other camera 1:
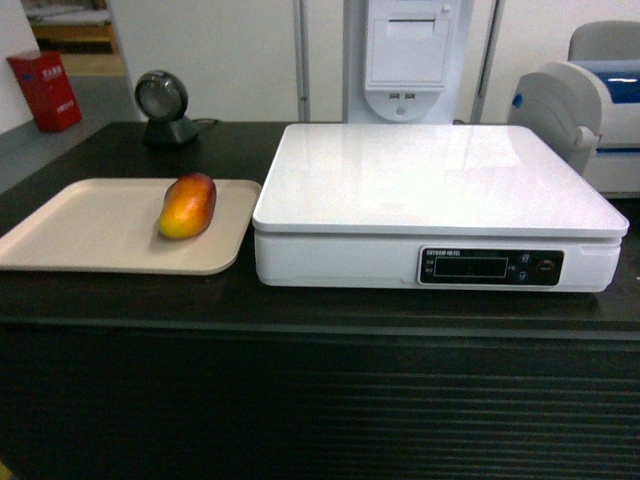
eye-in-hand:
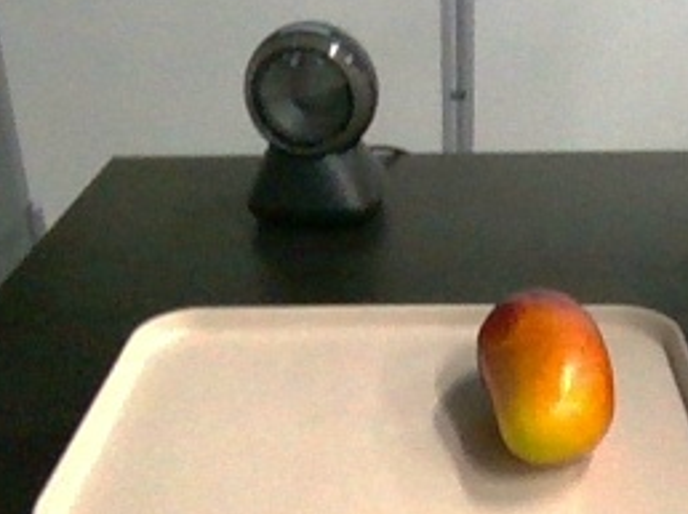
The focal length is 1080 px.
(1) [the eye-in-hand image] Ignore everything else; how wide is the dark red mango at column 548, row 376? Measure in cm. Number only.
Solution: 5.7
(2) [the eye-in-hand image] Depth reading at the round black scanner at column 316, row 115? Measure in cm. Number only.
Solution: 73.2
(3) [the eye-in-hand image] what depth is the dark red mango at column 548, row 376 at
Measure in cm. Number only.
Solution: 46.7
